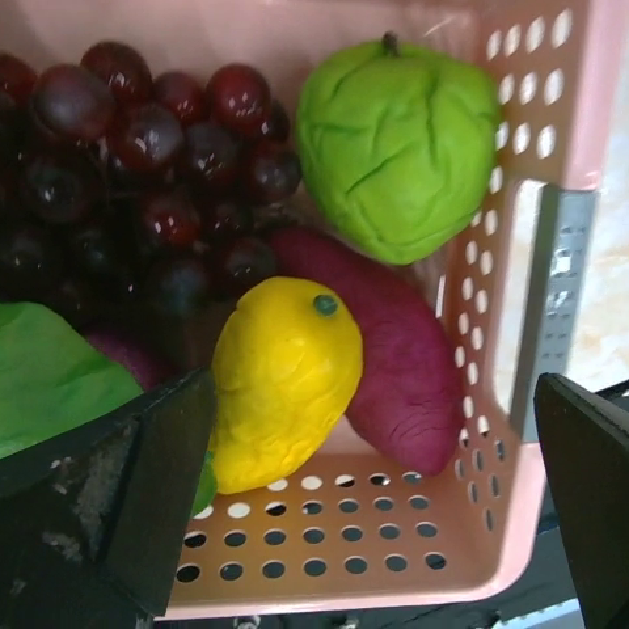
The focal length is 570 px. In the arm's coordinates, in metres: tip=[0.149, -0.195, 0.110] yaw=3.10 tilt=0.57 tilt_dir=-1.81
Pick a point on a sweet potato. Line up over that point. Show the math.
Sweet potato: pixel (404, 418)
Where the gripper would land: (362, 361)
Error right in the picture ≈ 0.020 m
Error up in the picture ≈ -0.037 m
Picture right, in the arm's axes = (cos(yaw), sin(yaw)) = (cos(3.10), sin(3.10)) = (-0.999, 0.042)
Picture up, in the arm's axes = (-sin(yaw), cos(yaw)) = (-0.042, -0.999)
Move = error right × picture right + error up × picture up = 0.020 × (-0.999, 0.042) + (-0.037) × (-0.042, -0.999) = (-0.018, 0.038) m
Goal = tip + move = (0.149, -0.195) + (-0.018, 0.038) = (0.131, -0.157) m
Distance to move = √((-0.018)² + 0.038²) = 0.042 m
Lined up already (within 0.02 m)? 0.042 ≥ 0.02, so no
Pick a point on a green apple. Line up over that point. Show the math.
Green apple: pixel (396, 121)
Where the gripper would land: (362, 361)
Error right in the picture ≈ 0.011 m
Error up in the picture ≈ 0.068 m
Picture right, in the arm's axes = (cos(yaw), sin(yaw)) = (cos(3.10), sin(3.10)) = (-0.999, 0.042)
Picture up, in the arm's axes = (-sin(yaw), cos(yaw)) = (-0.042, -0.999)
Move = error right × picture right + error up × picture up = 0.011 × (-0.999, 0.042) + 0.068 × (-0.042, -0.999) = (-0.014, -0.067) m
Goal = tip + move = (0.149, -0.195) + (-0.014, -0.067) = (0.135, -0.262) m
Distance to move = √((-0.014)² + (-0.067)²) = 0.068 m
Lined up already (within 0.02 m)? 0.068 ≥ 0.02, so no
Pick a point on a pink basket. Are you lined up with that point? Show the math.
Pink basket: pixel (362, 536)
Where the gripper would land: (362, 361)
Error right in the picture ≈ 0.002 m
Error up in the picture ≈ -0.084 m
Picture right, in the arm's axes = (cos(yaw), sin(yaw)) = (cos(3.10), sin(3.10)) = (-0.999, 0.042)
Picture up, in the arm's axes = (-sin(yaw), cos(yaw)) = (-0.042, -0.999)
Move = error right × picture right + error up × picture up = 0.002 × (-0.999, 0.042) + (-0.084) × (-0.042, -0.999) = (0.002, 0.084) m
Goal = tip + move = (0.149, -0.195) + (0.002, 0.084) = (0.151, -0.111) m
Distance to move = √(0.002² + 0.084²) = 0.084 m
Lined up (within 0.02 m)? 0.084 ≥ 0.02, so no
